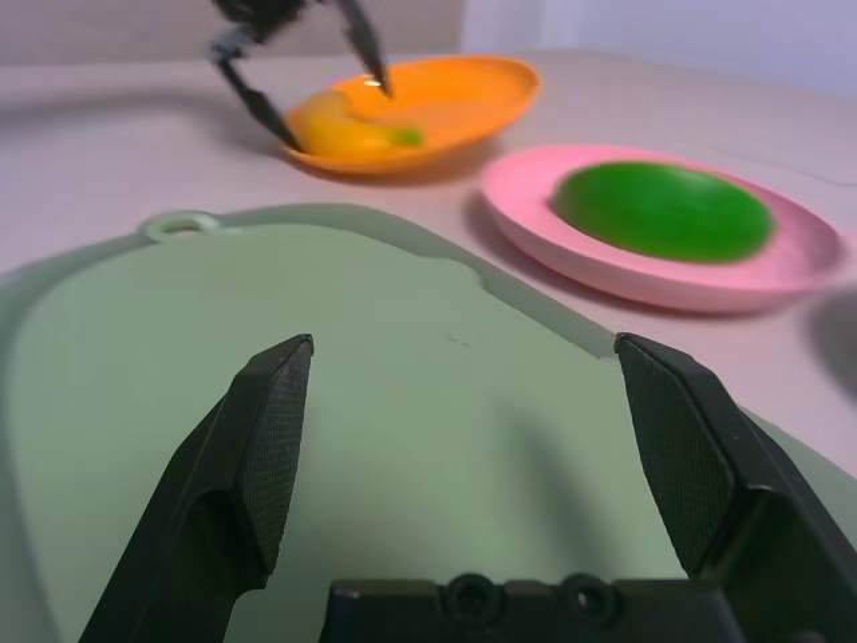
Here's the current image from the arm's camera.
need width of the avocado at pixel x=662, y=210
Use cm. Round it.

5 centimeters.

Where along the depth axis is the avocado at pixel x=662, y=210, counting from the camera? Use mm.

277 millimeters.

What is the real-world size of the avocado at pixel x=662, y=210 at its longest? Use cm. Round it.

12 centimeters.

